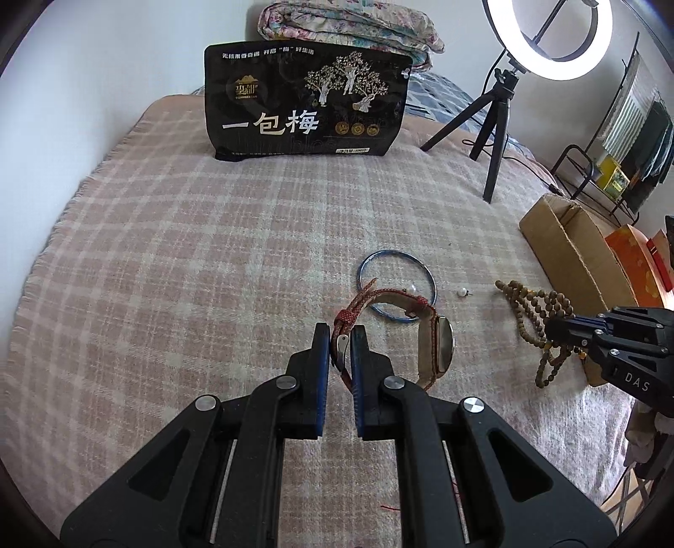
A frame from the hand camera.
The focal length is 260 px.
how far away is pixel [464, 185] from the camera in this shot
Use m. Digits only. 0.334
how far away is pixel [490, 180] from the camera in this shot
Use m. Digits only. 0.322
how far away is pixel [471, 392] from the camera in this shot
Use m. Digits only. 0.166
